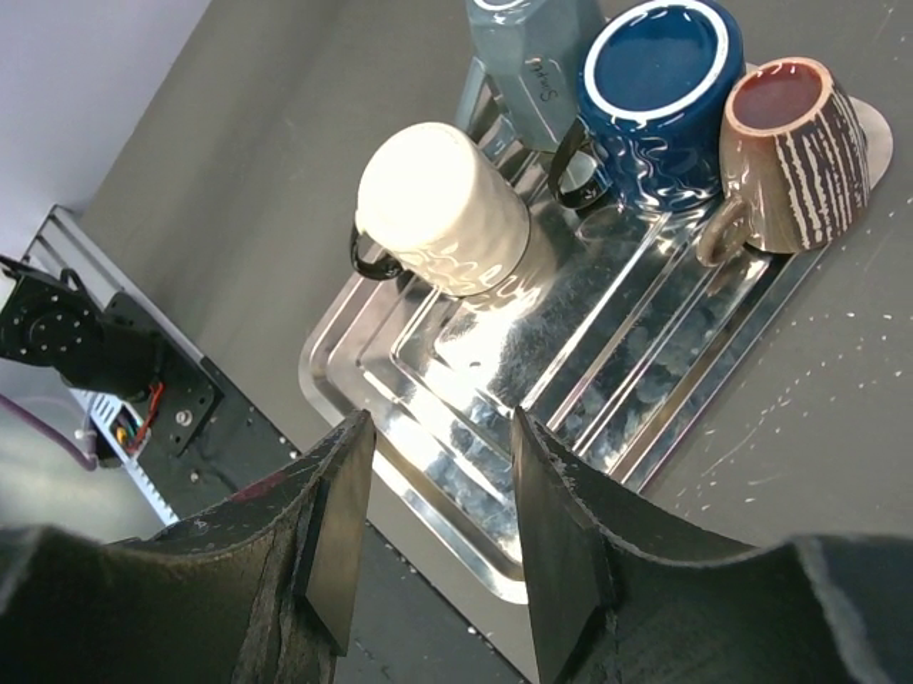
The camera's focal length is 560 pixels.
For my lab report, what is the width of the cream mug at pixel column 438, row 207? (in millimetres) approx. 114 mm
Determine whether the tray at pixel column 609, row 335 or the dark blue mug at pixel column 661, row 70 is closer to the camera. the dark blue mug
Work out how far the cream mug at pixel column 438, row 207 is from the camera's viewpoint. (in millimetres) approx. 318 mm
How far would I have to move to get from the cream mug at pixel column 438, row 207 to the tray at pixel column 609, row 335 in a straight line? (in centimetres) approx. 13.1 cm
